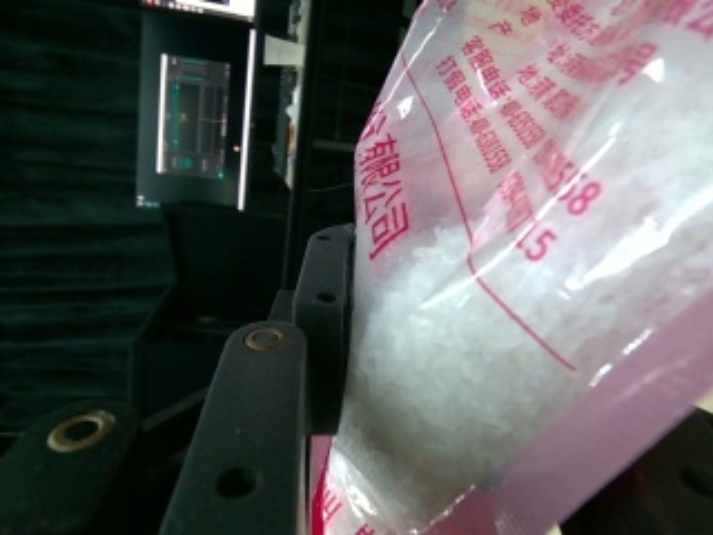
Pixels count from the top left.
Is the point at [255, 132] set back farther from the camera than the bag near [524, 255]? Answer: yes
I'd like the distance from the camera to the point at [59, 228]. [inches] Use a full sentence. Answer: The distance from the camera to the point at [59, 228] is 76 inches.
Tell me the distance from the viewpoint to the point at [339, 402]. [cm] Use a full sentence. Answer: From the lens, the point at [339, 402] is about 9 centimeters away.
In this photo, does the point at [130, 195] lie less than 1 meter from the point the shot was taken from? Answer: no
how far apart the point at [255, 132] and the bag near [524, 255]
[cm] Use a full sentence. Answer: Measured point to point, the point at [255, 132] and the bag near [524, 255] are 161 centimeters apart.
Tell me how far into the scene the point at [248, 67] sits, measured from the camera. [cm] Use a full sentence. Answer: In camera coordinates, the point at [248, 67] has a depth of 153 centimeters.
